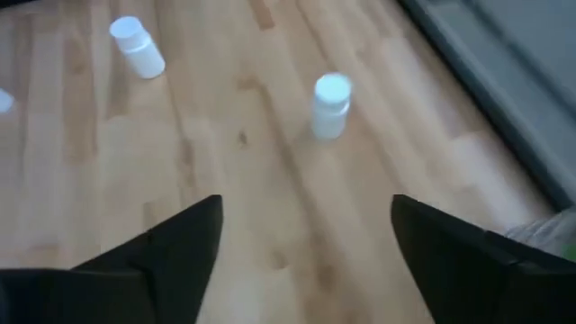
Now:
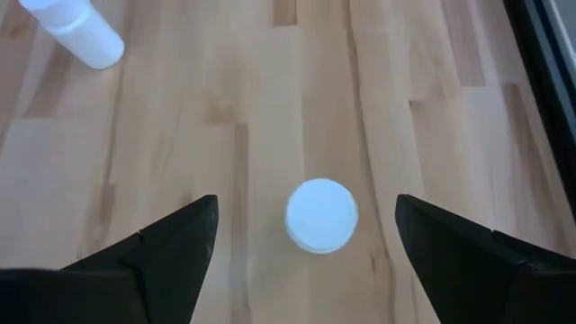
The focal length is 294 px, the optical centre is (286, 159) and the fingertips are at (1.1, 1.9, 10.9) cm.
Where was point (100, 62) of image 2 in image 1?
[151, 73]
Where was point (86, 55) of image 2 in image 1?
[144, 68]
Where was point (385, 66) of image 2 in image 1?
[336, 38]
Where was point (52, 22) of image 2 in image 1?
[130, 44]
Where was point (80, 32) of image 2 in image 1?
[146, 50]
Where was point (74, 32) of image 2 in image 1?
[143, 50]
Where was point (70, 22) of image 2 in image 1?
[142, 43]
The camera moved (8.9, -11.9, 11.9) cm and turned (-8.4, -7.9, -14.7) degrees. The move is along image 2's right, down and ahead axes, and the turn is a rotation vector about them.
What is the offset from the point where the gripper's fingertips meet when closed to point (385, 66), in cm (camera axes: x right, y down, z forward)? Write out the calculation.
Same point in image 1: (336, 38)
Lens distortion: small
With the camera's turn undone = (336, 38) rotated by (8.4, 7.9, 14.7) degrees = (423, 2)
Parallax in y = 2 - 66 = -64 px
Pixels from centre = 2 - 159 = -157 px
Depth = (focal length · move down - pixels from centre · move ahead) / parallax = (294 · (-11.9) - (-157) · 11.9) / (-64) = (-3498.6 - (-1868.3)) / (-64) = -1630.3 / (-64) = 25.5 cm
Right of the camera ≈ 8.7 cm
Down from the camera ≈ -8.2 cm
Offset = (right, down, depth) - fingertips = (8.7, -8.2, 25.5) - (1.1, 1.9, 10.9) = (7.6, -10.1, 14.6) cm
Between the fingers? no
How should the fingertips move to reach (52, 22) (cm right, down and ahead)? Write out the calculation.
Same point in image 1: (130, 44)
Lens distortion: small
With the camera's turn undone = (130, 44) rotated by (8.4, 7.9, 14.7) degrees = (208, -33)
Parallax in x = 208 - 52 = 156 px
Pixels from centre = 208 - 286 = -78 px
Depth = (focal length · move right - pixels from centre · move ahead) / parallax = (294 · 8.9 - (-78) · 11.9) / 156 = (2616.6 - (-928.2)) / 156 = 3544.8 / 156 = 22.7 cm
Right of the camera ≈ -18.3 cm
Down from the camera ≈ -10.8 cm
Offset = (right, down, depth) - fingertips = (-18.3, -10.8, 22.7) - (1.1, 1.9, 10.9) = (-19.4, -12.7, 11.8) cm
Between the fingers? no
